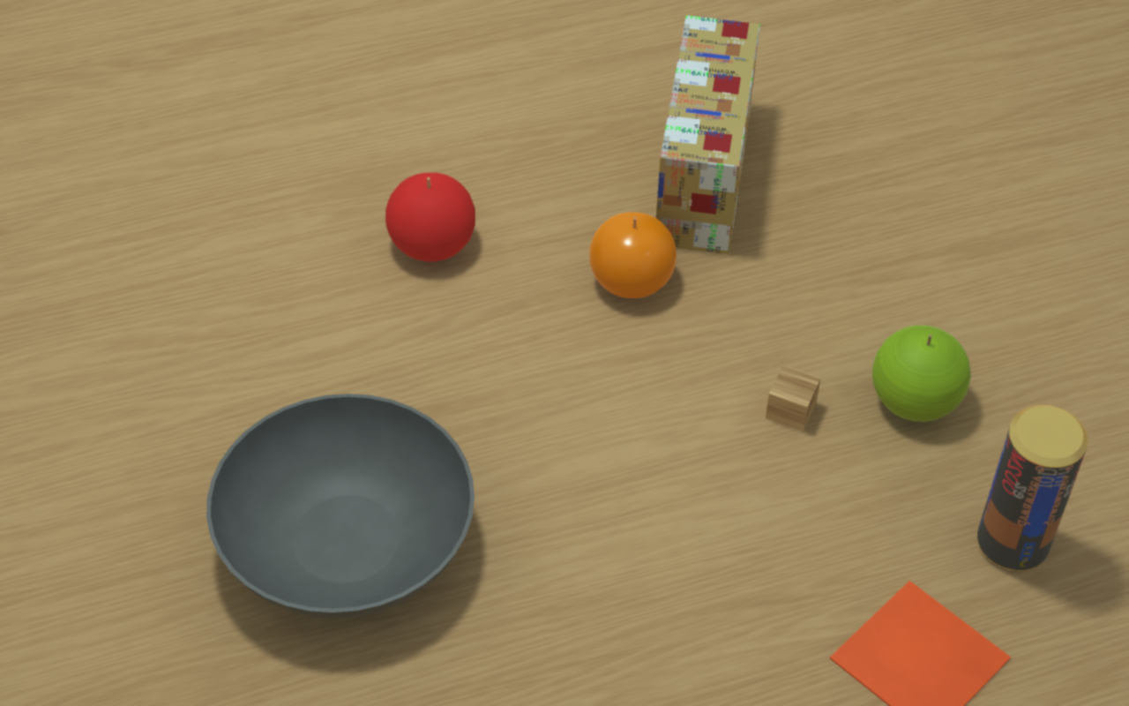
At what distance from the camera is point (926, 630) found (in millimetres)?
1389

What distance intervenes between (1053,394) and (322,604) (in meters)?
0.586

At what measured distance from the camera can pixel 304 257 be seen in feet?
5.283

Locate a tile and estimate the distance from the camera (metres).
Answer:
(919,653), 1.377 metres

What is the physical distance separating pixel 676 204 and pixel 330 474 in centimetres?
35.8

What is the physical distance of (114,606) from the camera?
139.5 centimetres

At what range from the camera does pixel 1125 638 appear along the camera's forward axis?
4.559 ft

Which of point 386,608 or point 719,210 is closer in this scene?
point 386,608

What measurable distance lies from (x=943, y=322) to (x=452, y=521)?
440mm

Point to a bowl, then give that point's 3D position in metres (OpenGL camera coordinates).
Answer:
[340,505], at (-0.164, -0.112, -1.449)

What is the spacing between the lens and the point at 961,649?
4.527 ft

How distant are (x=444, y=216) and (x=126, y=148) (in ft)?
1.030

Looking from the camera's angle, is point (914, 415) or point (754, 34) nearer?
point (914, 415)

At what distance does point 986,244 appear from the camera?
1.629 m

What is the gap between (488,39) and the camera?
5.850 ft

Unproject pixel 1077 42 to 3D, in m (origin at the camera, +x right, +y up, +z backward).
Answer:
(0.466, 0.282, -1.791)

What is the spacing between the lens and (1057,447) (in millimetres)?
1328

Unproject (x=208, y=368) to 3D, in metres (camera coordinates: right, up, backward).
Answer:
(-0.277, -0.012, -1.534)

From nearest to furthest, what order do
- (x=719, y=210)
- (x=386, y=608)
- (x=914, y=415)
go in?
(x=386, y=608) < (x=914, y=415) < (x=719, y=210)
